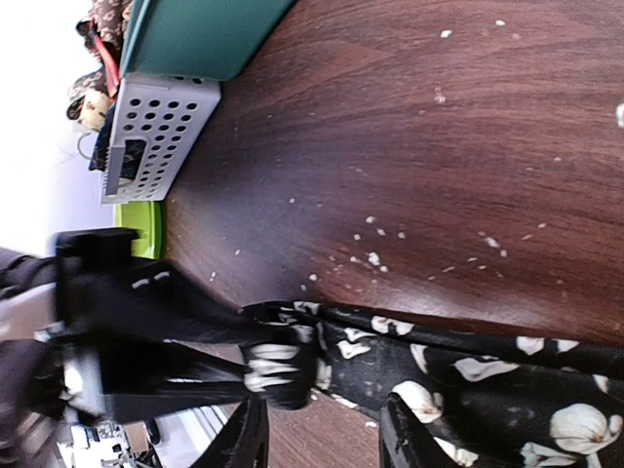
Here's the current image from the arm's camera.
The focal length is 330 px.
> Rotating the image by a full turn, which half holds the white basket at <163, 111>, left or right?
Left.
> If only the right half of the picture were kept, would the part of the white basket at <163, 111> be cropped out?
Yes.
